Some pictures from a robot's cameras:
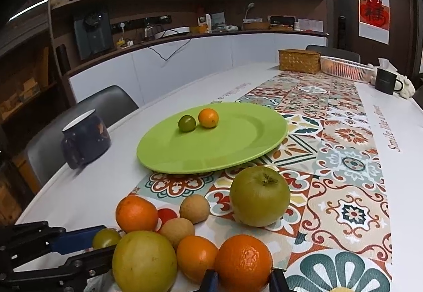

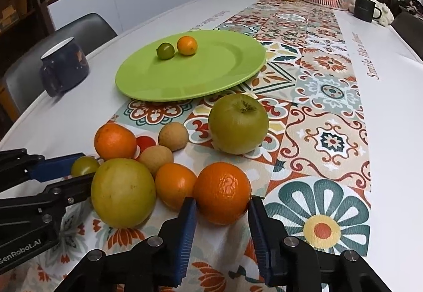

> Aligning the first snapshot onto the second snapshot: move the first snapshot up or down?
up
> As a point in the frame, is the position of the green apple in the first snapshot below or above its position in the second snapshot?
below
